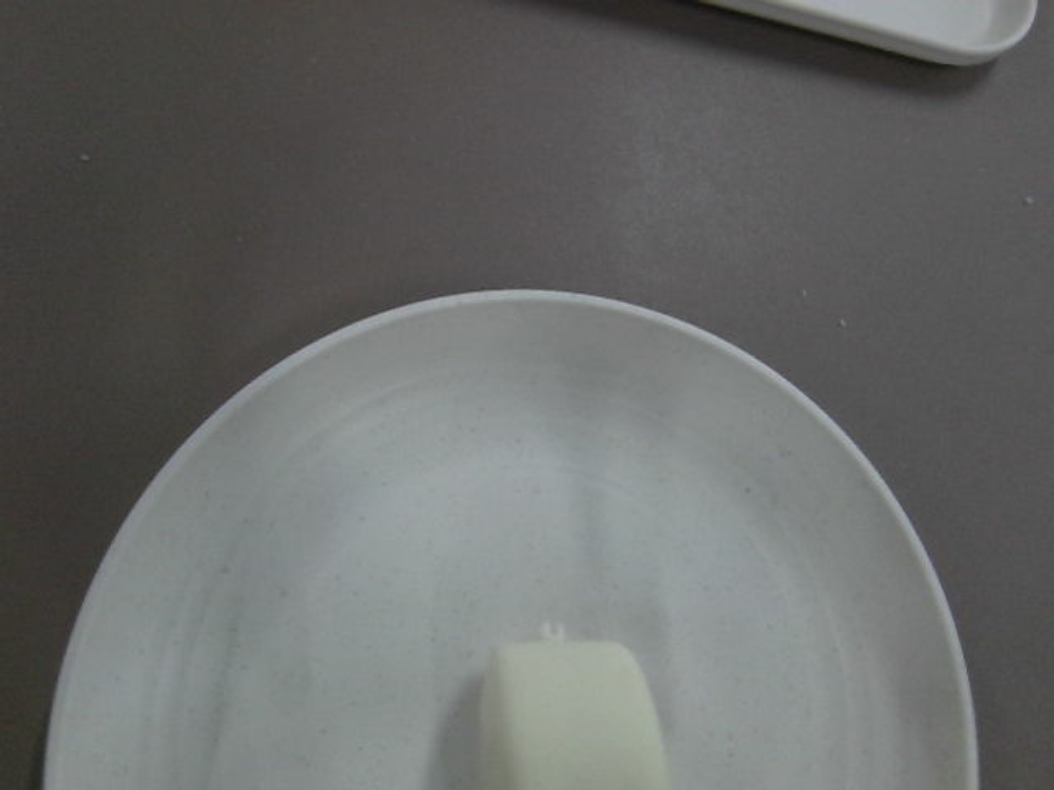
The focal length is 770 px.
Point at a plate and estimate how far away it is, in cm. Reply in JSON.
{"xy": [470, 469], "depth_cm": 19.8}
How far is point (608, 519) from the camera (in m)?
0.20
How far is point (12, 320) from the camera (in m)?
0.20
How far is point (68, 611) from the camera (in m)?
0.18
